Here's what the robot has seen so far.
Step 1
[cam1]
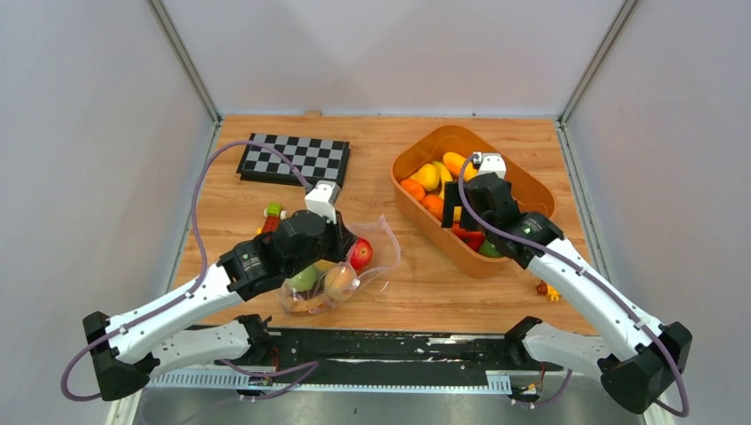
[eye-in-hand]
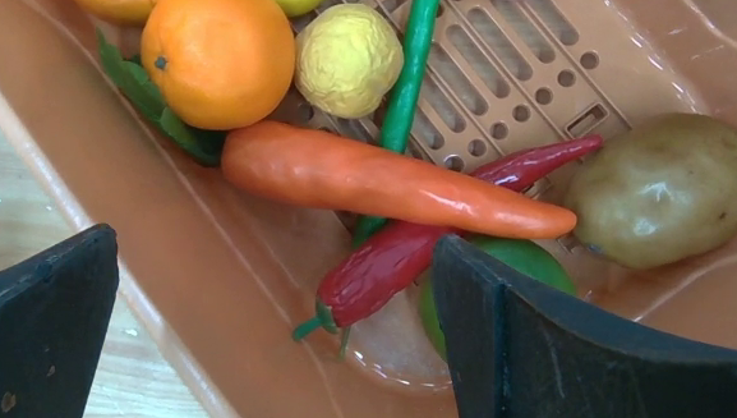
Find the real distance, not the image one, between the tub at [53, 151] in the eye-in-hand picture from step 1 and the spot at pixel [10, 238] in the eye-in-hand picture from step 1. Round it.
21 cm
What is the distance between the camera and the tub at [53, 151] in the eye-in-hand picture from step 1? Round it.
17 cm
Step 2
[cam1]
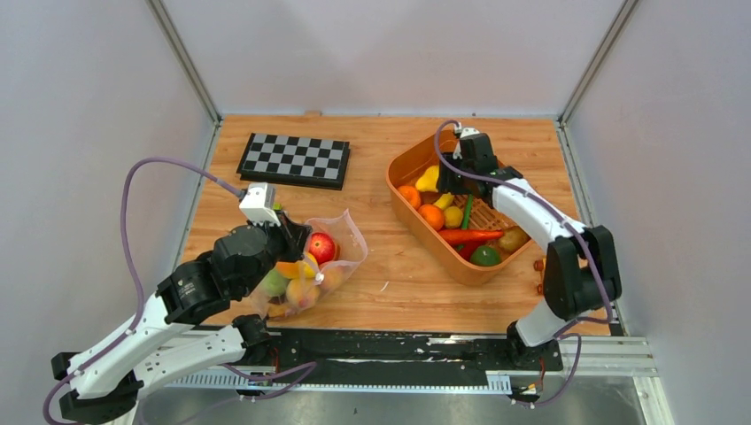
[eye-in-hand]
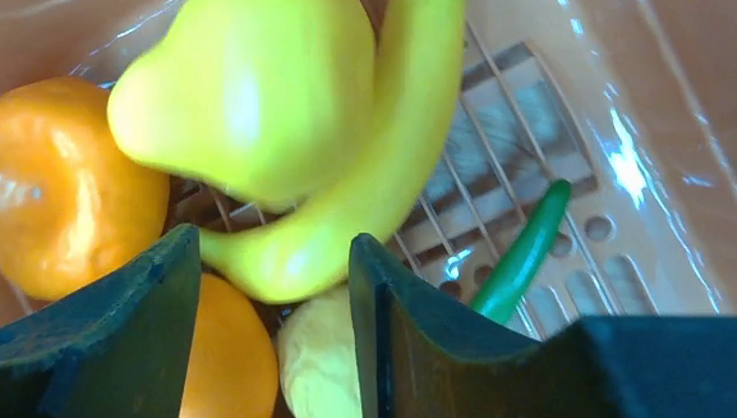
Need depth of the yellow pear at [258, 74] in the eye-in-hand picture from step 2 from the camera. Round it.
14 cm
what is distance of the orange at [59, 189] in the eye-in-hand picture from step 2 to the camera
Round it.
18 cm
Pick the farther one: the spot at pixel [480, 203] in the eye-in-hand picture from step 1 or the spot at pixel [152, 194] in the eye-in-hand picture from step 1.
The spot at pixel [480, 203] in the eye-in-hand picture from step 1
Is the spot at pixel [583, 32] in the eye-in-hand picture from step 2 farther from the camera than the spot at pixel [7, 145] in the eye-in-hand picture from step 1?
No
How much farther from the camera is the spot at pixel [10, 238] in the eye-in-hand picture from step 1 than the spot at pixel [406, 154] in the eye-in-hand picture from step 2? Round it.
14 cm
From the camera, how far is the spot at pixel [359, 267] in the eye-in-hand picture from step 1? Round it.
27 cm
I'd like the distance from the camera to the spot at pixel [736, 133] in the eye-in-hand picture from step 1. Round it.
28 cm
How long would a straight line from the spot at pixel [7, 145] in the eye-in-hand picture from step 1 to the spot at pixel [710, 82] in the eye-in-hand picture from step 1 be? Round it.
41 cm
